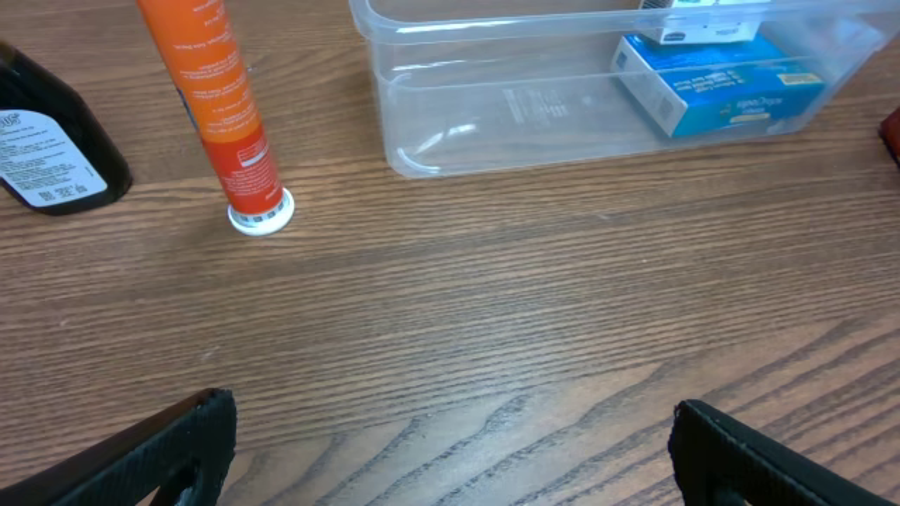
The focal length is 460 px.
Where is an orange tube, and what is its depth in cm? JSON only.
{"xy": [189, 23], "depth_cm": 15.5}
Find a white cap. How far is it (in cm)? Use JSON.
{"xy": [263, 224], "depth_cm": 23.8}
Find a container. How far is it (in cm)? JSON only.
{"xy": [504, 93], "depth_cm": 22.8}
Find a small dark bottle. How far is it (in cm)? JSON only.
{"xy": [63, 167], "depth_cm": 22.3}
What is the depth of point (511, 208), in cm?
26.3
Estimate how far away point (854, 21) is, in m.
0.242
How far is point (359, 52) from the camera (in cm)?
34.4
